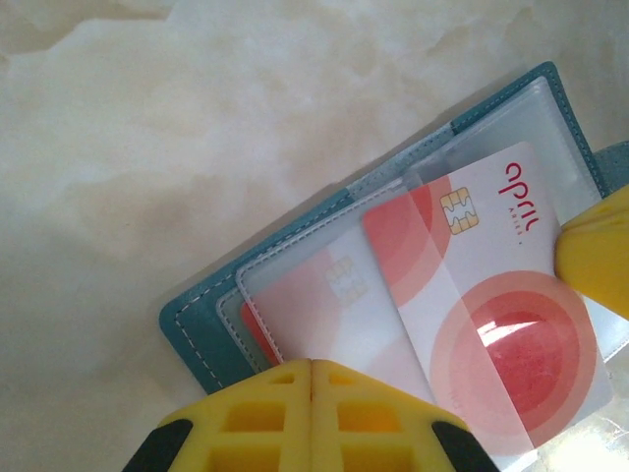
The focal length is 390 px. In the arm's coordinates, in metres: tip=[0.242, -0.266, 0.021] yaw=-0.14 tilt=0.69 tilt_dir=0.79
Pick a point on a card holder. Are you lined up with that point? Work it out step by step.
Card holder: at (201, 329)
Where the gripper would land if lowered straight down: (298, 372)
Gap right in the image: about -0.026 m
Gap up in the image: about 0.012 m
Image right, in the arm's axes = (cos(yaw), sin(yaw)) = (cos(-0.14), sin(-0.14)) = (0.990, -0.140)
Image up, in the arm's axes = (-sin(yaw), cos(yaw)) = (0.140, 0.990)
Move = gap right * image right + gap up * image up = -0.026 * (0.990, -0.140) + 0.012 * (0.140, 0.990) = (-0.024, 0.016) m
Target = tip + move = (0.242, -0.266) + (-0.024, 0.016) = (0.218, -0.250) m
Length of the move = sqrt((-0.024)^2 + 0.016^2) = 0.029 m
Lined up (within 0.02 m)? 0.029 >= 0.02, so no
